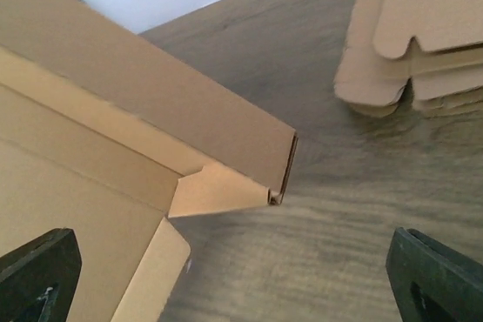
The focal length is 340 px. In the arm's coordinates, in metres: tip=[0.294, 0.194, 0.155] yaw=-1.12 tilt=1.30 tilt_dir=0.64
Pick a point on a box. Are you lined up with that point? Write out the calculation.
Box: at (85, 131)
Where the gripper would land, going straight down: below the image
Error right in the image ≈ -0.108 m
Error up in the image ≈ 0.105 m
Image right, in the arm's axes = (cos(yaw), sin(yaw)) = (cos(-1.12), sin(-1.12)) = (0.436, -0.900)
Image up, in the arm's axes = (-sin(yaw), cos(yaw)) = (0.900, 0.436)
Move = error right * image right + error up * image up = -0.108 * (0.436, -0.900) + 0.105 * (0.900, 0.436) = (0.047, 0.143) m
Target = tip + move = (0.294, 0.194) + (0.047, 0.143) = (0.341, 0.337) m
Length of the move = sqrt(0.047^2 + 0.143^2) = 0.151 m
Lined up (within 0.02 m)? 0.151 >= 0.02, so no
